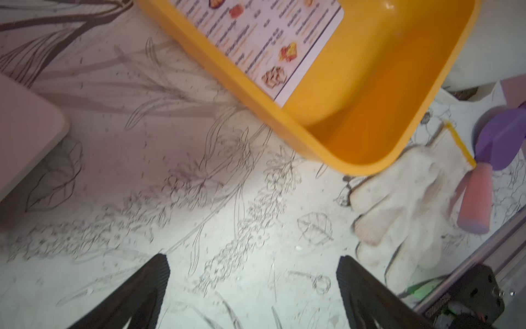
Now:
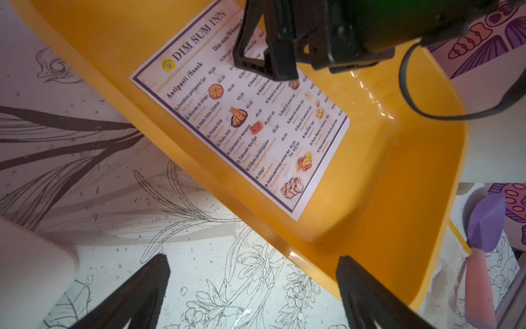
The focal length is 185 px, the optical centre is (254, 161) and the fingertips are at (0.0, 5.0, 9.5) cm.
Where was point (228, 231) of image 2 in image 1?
[208, 113]
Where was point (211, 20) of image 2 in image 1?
out of view
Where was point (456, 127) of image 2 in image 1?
[464, 8]
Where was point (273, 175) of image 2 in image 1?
[254, 62]
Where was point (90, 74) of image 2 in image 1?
out of view
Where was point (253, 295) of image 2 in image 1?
[233, 173]
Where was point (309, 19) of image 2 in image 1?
out of view
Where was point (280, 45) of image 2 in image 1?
out of view
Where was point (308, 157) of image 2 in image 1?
[292, 47]
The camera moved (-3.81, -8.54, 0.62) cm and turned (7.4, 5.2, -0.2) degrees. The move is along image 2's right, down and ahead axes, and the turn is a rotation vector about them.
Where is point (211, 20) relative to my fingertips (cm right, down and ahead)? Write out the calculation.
Same point in image 1: out of view, so can't triangulate
Depth by eye ≈ 19.6 cm
Right of the camera ≈ -4.5 cm
Down from the camera ≈ -14.0 cm
Offset = (right, down, depth) − fingertips = (-4.5, -14.0, 19.6) − (0.0, 5.0, 9.5) = (-4.5, -19.0, 10.1) cm
Would closing now pinch that exact spot? no
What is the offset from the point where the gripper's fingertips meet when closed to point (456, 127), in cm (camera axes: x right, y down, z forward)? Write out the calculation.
Same point in image 1: (464, 8)
Lens distortion: small, but non-square pixels can throw off triangulation
Depth by eye ≈ 20.5 cm
Right of the camera ≈ 22.5 cm
Down from the camera ≈ -3.5 cm
Offset = (right, down, depth) − fingertips = (22.5, -3.5, 20.5) − (0.0, 5.0, 9.5) = (22.5, -8.5, 11.0) cm
Would closing now pinch that exact spot? no
